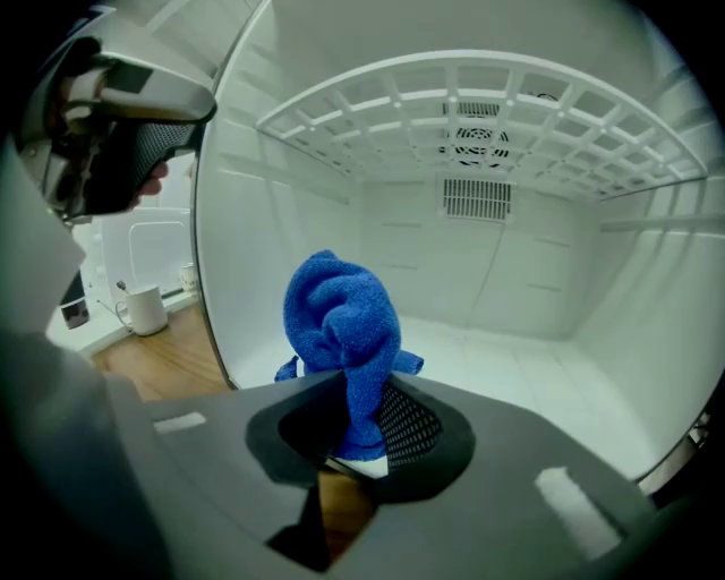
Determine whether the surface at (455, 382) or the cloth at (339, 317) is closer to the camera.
the cloth at (339, 317)

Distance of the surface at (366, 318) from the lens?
about 8.5 cm

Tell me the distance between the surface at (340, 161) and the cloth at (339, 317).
about 19.0 cm

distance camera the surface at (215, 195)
about 8.9 cm

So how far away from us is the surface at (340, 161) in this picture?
about 17.8 cm

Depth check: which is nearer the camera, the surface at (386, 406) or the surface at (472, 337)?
the surface at (386, 406)

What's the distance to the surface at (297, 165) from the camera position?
about 14.4 cm

